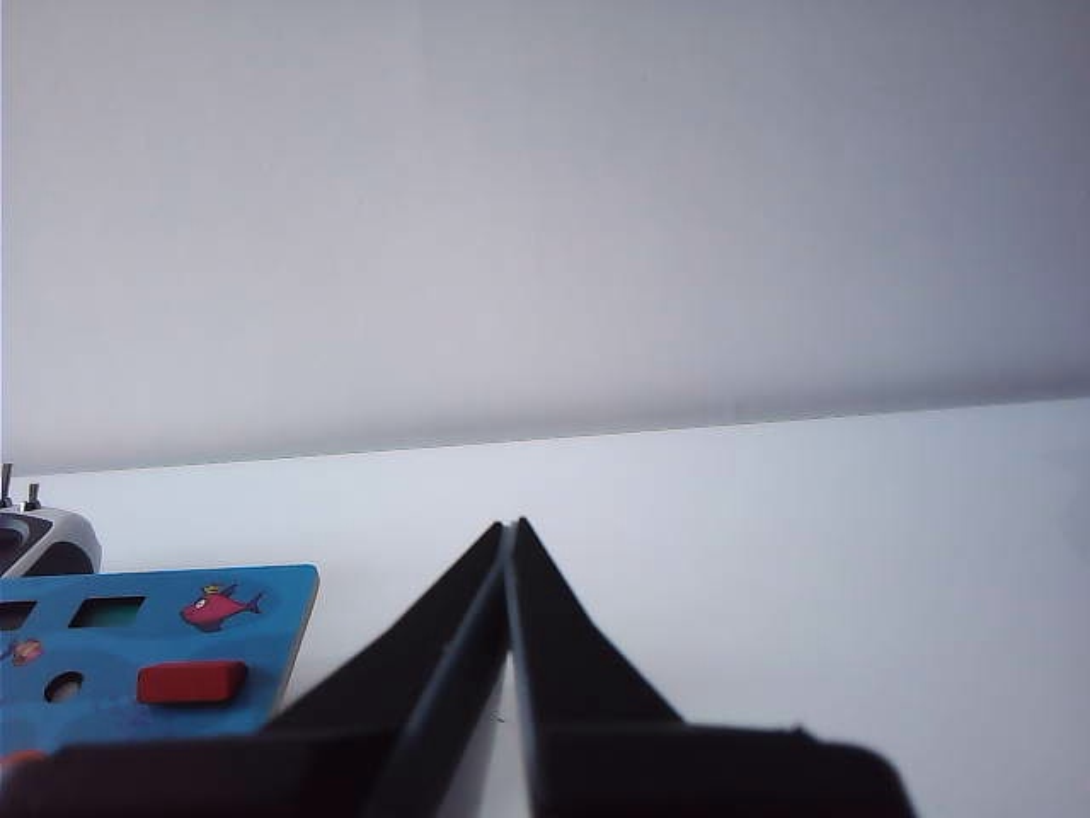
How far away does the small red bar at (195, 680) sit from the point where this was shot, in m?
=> It's about 0.264 m away.
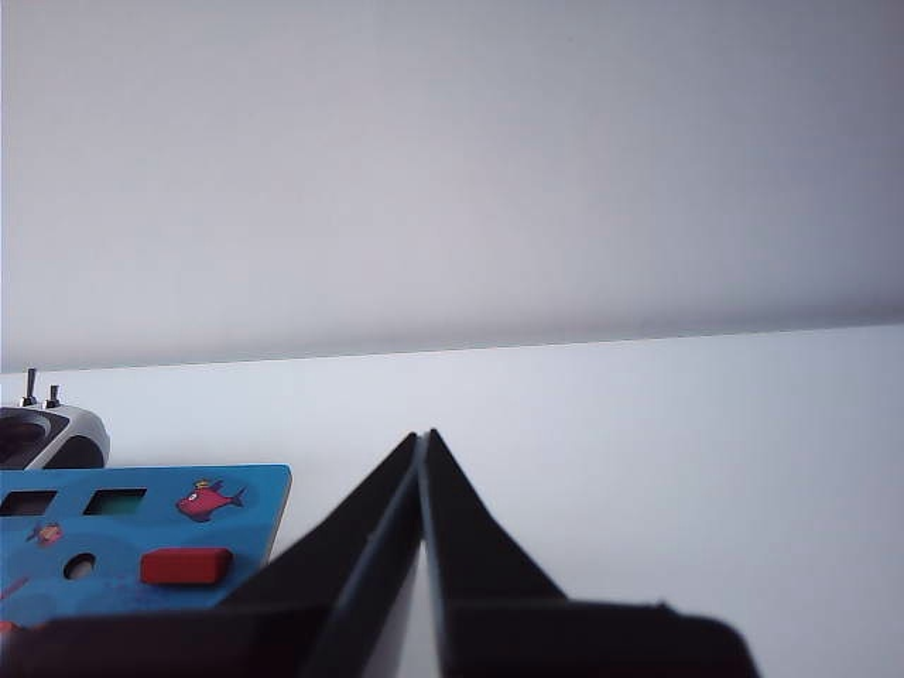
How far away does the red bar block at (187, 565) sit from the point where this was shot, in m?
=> It's about 0.260 m away.
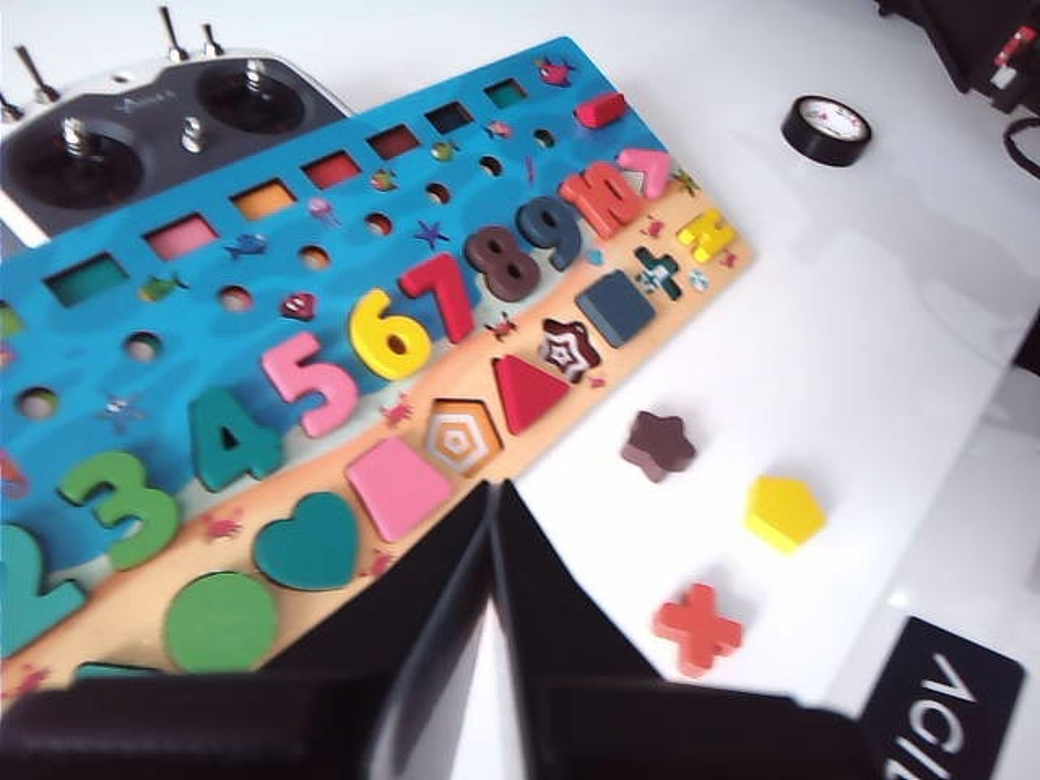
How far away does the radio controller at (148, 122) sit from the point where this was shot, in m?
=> It's about 0.365 m away.
